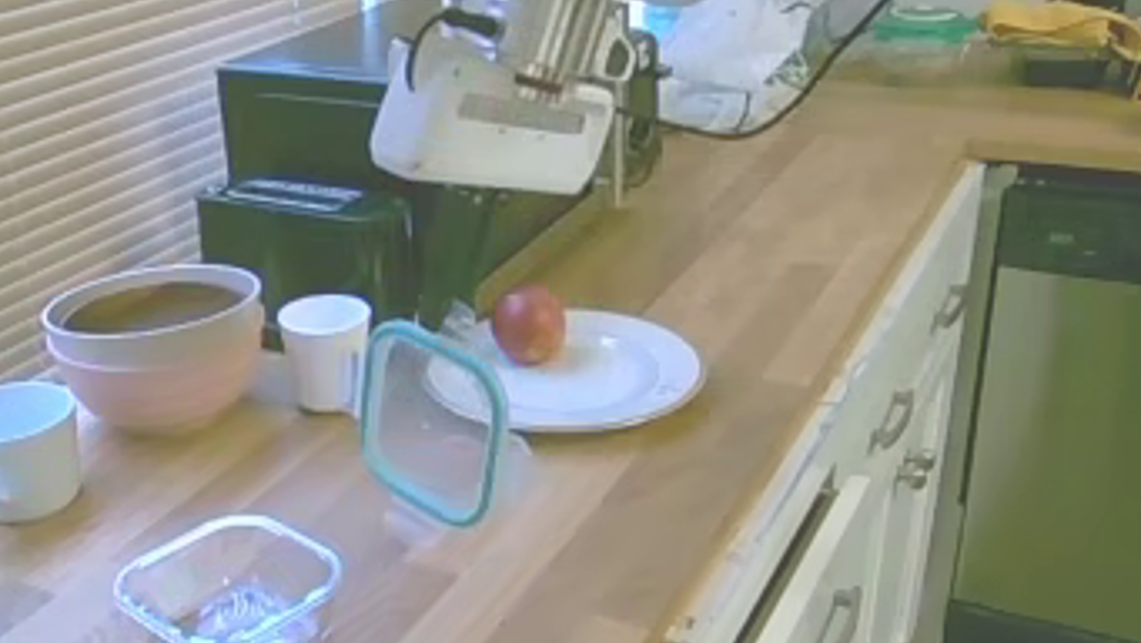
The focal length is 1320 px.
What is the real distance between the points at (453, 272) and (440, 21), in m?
0.17
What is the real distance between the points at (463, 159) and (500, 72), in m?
0.05
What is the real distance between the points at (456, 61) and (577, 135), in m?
0.15
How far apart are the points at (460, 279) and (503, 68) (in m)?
0.14
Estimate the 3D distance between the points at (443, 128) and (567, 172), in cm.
14.4
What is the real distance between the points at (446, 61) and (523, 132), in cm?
9.7
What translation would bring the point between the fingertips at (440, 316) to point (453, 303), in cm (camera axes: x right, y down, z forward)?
0.8, -0.8, -1.6
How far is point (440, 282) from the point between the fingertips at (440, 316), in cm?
2.6
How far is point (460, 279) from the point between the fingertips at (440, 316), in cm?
3.3
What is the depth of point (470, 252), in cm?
83.7
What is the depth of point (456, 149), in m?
0.77
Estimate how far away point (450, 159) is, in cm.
77.0
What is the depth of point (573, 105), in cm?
84.3
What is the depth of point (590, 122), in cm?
86.5
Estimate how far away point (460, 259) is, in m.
0.83
